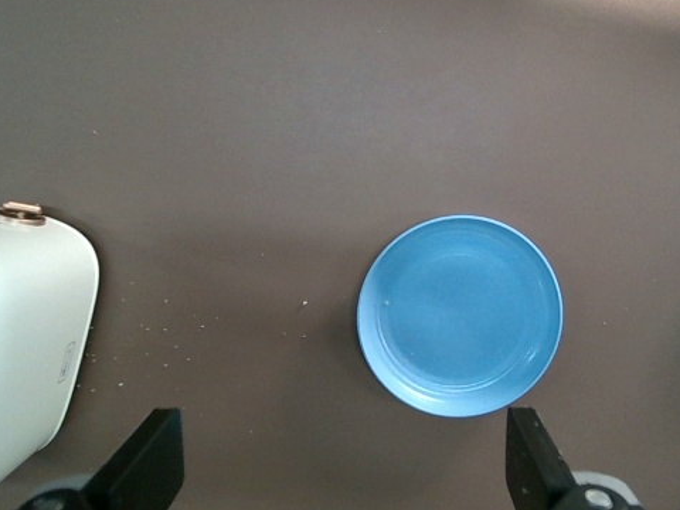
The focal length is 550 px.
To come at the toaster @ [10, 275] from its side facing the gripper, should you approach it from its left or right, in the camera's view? right
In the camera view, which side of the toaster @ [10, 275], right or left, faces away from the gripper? left
